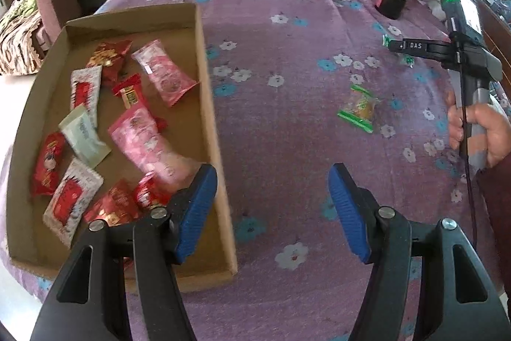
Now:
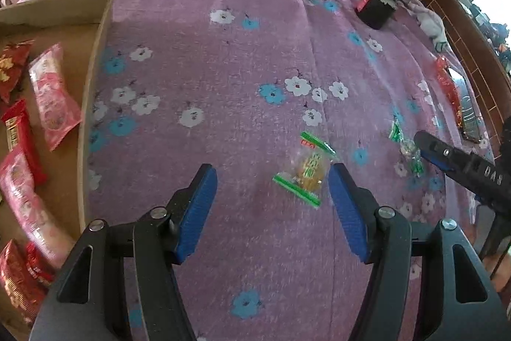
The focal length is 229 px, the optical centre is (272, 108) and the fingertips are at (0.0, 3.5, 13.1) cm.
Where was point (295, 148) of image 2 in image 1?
[349, 96]
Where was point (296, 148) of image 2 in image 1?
[350, 96]
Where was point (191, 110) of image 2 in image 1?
[275, 76]
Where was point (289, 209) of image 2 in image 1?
[352, 134]
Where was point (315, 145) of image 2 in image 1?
[362, 92]
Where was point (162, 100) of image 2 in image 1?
[252, 72]
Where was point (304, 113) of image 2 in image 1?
[350, 76]
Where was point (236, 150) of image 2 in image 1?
[310, 99]
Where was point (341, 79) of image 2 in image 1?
[373, 55]
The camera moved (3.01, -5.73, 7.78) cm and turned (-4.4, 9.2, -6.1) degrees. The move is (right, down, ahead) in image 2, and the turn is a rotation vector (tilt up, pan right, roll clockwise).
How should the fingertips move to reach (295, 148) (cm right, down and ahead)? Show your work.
In image 1: (349, 96)
Lens distortion: small
Corrected for the turn = (349, 96) rotated by (4.4, -9.2, 6.1) degrees = (312, 85)
Shift in y = 85 - 148 = -63 px
Pixels from centre = 85 - 108 = -23 px
Depth = (focal length * move down - pixels from centre * move ahead) / shift = (229 * (-5.73) - (-23) * 7.78) / (-63) = (-1312.17 - (-178.94)) / (-63) = -1133.23 / (-63) = 18.0 cm
Right of the camera = (x - centre x) * depth / focal length = (295 - 272) * 18.0 / 229 = 1.8 cm
Down from the camera = (y - centre y) * depth / focal length = (148 - 108) * 18.0 / 229 = 3.1 cm
Offset = (right, down, depth) - fingertips = (1.8, 3.1, 18.0) - (0.0, 3.5, 13.1) = (1.8, -0.4, 4.9) cm
Is that point where the fingertips would close? no
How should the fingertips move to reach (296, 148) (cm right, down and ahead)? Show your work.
In image 1: (350, 96)
Lens distortion: small
Corrected for the turn = (350, 96) rotated by (4.4, -9.2, 6.1) degrees = (313, 85)
Shift in y = 85 - 148 = -63 px
Pixels from centre = 85 - 108 = -23 px
Depth = (focal length * move down - pixels from centre * move ahead) / shift = (229 * (-5.73) - (-23) * 7.78) / (-63) = (-1312.17 - (-178.94)) / (-63) = -1133.23 / (-63) = 18.0 cm
Right of the camera = (x - centre x) * depth / focal length = (296 - 272) * 18.0 / 229 = 1.9 cm
Down from the camera = (y - centre y) * depth / focal length = (148 - 108) * 18.0 / 229 = 3.1 cm
Offset = (right, down, depth) - fingertips = (1.9, 3.1, 18.0) - (0.0, 3.5, 13.1) = (1.9, -0.4, 4.9) cm
Is that point where the fingertips would close? no
